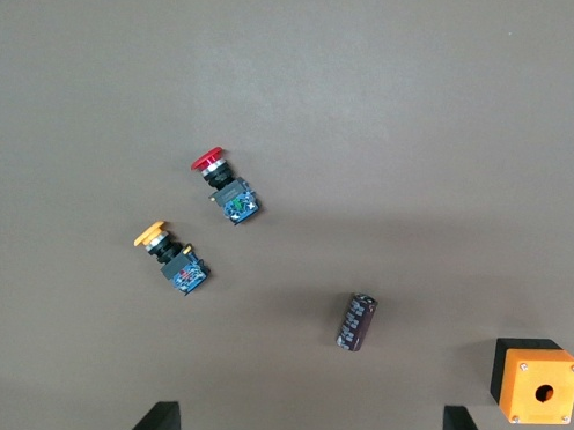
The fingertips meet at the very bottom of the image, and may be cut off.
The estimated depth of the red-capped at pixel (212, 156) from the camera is 46.0 cm.
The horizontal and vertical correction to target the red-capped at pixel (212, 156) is 12.3 cm left and 12.5 cm up.
